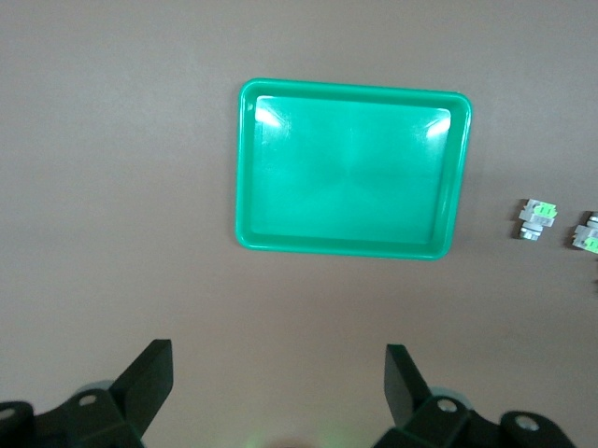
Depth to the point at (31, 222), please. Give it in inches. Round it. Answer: 23 inches
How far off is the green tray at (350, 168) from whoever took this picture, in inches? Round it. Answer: 22 inches
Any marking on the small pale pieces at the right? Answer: Each has a bright green patch on its whitish body.
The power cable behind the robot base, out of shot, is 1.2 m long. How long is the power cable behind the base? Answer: 1.2 m
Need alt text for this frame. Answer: Green tray on a plain surface, seen from above a black two-fingered gripper.
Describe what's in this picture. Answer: An empty green rectangular tray sits on a plain greyish-beige surface, with two small white and green pieces to its right and black gripper fingers at the bottom edge.
